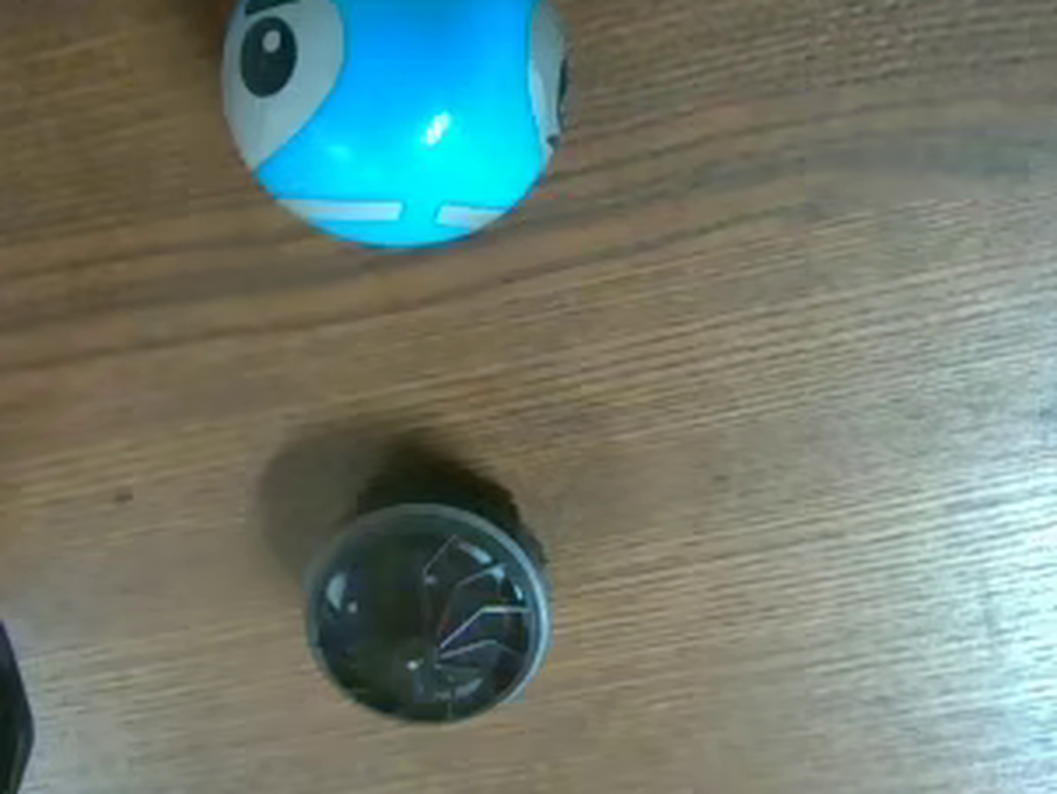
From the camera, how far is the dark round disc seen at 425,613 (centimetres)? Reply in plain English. Looking through the camera, the dark round disc seen at 425,613 is about 23.8 cm away.
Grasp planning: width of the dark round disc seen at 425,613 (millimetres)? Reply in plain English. The width across the dark round disc seen at 425,613 works out to 50 mm.
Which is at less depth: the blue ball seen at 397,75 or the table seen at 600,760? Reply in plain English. Between the blue ball seen at 397,75 and the table seen at 600,760, the lens is nearest to the blue ball.
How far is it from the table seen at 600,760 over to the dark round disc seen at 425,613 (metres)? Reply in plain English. The distance of the table seen at 600,760 from the dark round disc seen at 425,613 is about 0.071 m.
